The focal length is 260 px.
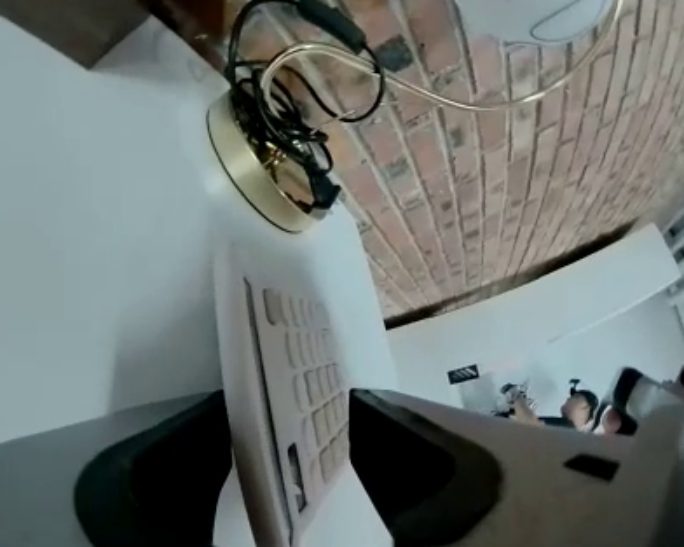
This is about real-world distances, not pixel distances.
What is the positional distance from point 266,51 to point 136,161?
208 millimetres

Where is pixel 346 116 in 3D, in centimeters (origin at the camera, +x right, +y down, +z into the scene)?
(1.2, -20.3, 31.2)

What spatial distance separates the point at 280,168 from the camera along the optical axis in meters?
0.189

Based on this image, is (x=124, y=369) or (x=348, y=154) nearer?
(x=124, y=369)

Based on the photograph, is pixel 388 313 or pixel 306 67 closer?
pixel 306 67

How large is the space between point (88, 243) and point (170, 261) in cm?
3.9

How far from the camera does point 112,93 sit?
9.3 centimetres

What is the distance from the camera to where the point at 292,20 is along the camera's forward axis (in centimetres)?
19.2

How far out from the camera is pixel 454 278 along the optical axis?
97.8 cm

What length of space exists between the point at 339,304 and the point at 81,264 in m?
0.242

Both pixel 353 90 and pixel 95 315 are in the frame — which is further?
pixel 353 90

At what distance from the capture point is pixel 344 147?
358 mm

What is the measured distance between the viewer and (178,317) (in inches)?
4.06

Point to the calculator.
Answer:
[299, 341]

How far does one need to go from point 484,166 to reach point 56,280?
1.900 feet

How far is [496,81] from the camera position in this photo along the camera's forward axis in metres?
0.299

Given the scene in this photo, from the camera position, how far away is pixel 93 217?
0.076 meters

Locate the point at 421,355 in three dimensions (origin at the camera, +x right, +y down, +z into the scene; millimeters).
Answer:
(353, 358, 1142)
